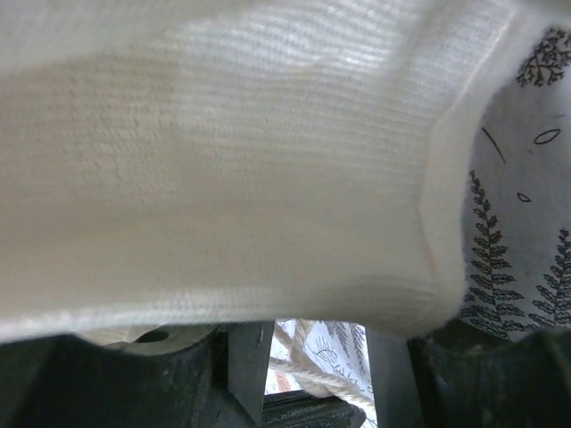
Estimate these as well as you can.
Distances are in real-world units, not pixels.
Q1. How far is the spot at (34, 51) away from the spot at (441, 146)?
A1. 80 mm

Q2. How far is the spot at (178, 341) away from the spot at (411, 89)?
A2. 68 mm

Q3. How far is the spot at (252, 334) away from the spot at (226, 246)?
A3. 30 mm

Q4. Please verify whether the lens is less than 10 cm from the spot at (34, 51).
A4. yep

